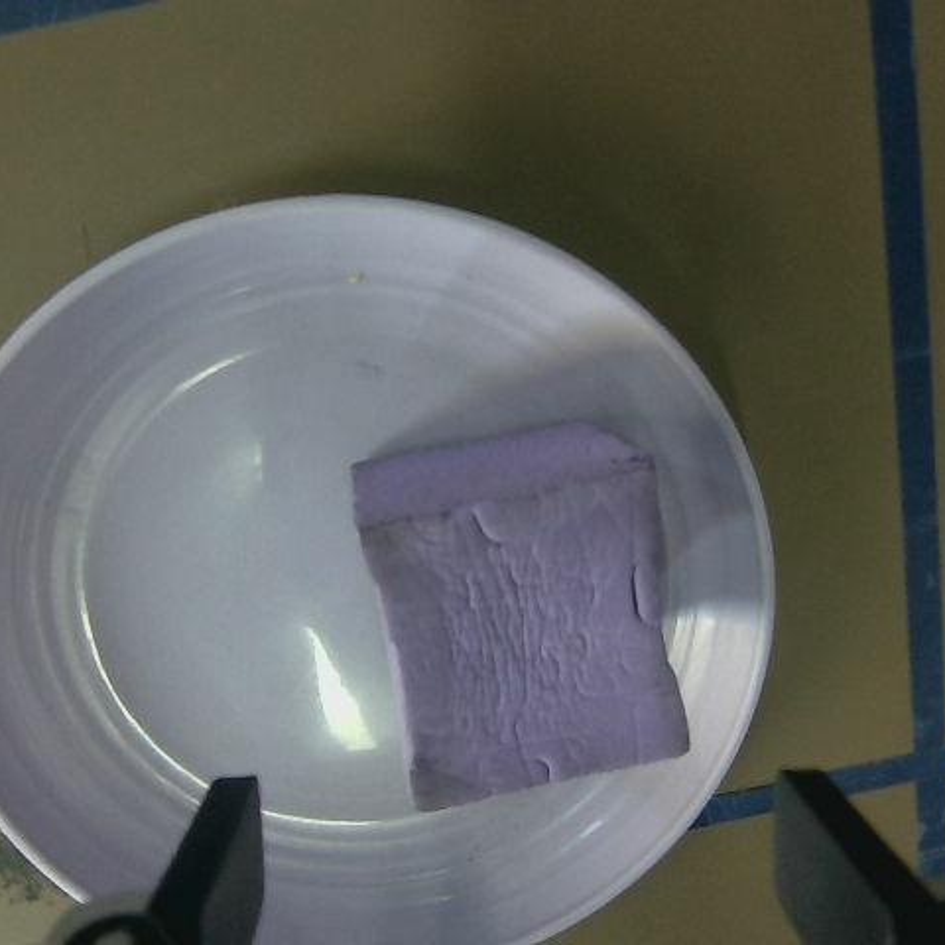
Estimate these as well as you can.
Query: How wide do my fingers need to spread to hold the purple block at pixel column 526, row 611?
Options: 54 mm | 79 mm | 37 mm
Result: 54 mm
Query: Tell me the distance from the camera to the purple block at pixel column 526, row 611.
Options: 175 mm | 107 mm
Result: 175 mm
